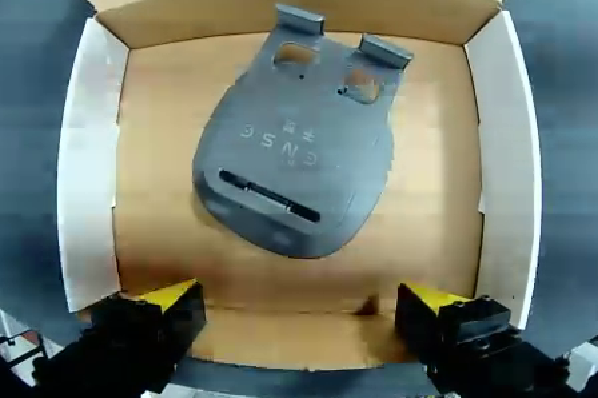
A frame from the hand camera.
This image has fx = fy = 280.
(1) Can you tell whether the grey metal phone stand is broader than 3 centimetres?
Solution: yes
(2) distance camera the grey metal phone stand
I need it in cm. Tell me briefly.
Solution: Somewhere near 10 centimetres.
